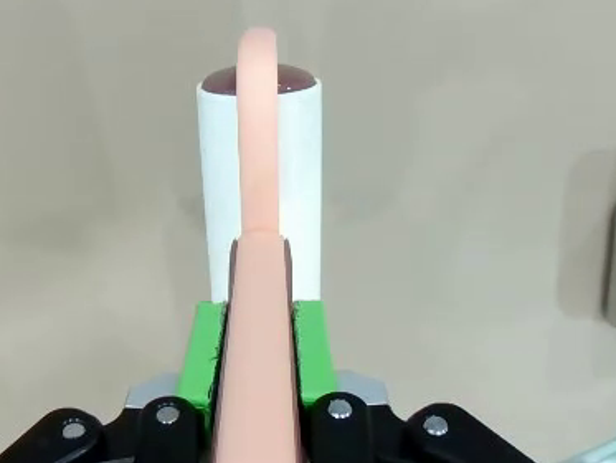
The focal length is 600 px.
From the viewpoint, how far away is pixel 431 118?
35.8 centimetres

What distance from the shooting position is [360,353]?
0.37 m

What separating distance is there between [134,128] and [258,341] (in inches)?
7.87

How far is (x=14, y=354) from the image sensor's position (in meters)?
0.30

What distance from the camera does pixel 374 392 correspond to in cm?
12.0

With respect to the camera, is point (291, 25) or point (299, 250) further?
point (291, 25)

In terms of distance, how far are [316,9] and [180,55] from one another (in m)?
0.08

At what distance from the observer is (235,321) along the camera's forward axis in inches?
5.33

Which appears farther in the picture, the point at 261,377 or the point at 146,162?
the point at 146,162

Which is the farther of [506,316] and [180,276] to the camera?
[506,316]

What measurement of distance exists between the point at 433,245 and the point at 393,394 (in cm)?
10.2

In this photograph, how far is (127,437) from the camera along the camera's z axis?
105 mm

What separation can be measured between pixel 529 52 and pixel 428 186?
120 millimetres

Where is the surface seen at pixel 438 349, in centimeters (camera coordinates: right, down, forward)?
(8.9, 8.0, 39.5)

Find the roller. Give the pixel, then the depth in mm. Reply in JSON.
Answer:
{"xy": [260, 161], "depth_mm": 167}

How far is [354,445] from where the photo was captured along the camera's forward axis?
10.1 cm

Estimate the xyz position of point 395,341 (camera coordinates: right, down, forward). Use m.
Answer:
(0.057, 0.071, 0.380)

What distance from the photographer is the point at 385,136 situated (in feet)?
1.15
